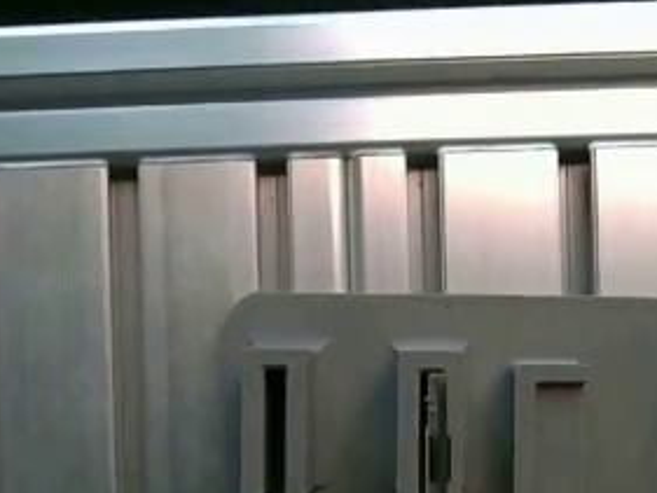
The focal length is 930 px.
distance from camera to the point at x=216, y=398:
241 mm
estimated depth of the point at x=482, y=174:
245 mm
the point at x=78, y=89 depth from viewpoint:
259 mm
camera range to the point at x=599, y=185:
243 mm
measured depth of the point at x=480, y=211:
244 mm
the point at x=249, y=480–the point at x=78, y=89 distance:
117 mm
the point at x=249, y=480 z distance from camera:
213 mm
